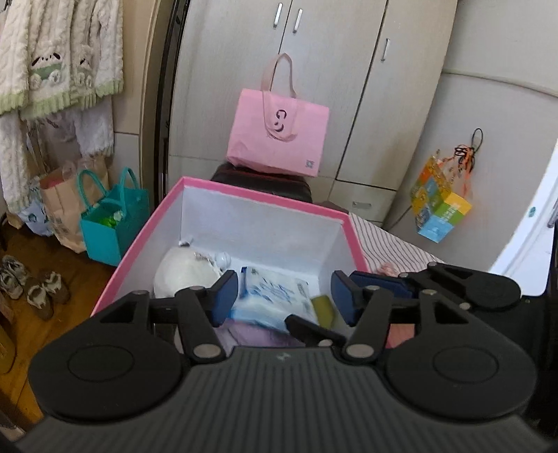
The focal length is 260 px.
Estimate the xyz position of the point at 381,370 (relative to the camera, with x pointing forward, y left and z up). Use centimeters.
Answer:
(5.3, -2.5, -3.9)

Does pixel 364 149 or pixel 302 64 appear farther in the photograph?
pixel 364 149

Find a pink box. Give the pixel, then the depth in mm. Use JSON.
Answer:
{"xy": [264, 195], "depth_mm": 301}

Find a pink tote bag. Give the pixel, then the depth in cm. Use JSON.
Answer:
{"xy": [279, 136], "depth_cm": 84.8}

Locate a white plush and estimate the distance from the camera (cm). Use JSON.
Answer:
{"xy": [185, 275], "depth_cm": 22.4}

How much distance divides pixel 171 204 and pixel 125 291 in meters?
0.12

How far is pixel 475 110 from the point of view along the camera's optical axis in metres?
0.72

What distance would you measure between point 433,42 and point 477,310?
3.822 ft

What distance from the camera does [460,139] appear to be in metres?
0.81

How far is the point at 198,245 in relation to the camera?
34.1 cm

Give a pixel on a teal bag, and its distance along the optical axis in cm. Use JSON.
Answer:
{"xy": [111, 223], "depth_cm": 79.0}

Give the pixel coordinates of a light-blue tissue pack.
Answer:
(276, 296)

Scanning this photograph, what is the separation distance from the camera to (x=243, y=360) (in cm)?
5.6

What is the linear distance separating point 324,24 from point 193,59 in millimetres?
484

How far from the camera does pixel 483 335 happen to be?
5.3 cm

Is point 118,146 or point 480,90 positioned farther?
point 118,146

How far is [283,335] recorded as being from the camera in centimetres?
22.8

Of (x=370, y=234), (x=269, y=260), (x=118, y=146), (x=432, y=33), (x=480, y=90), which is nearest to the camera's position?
(x=269, y=260)

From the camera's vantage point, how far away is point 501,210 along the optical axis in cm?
58.4

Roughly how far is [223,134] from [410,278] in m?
0.90

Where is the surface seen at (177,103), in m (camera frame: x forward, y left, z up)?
(0.843, 0.385, 0.411)

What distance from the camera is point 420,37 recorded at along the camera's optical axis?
2.544 feet
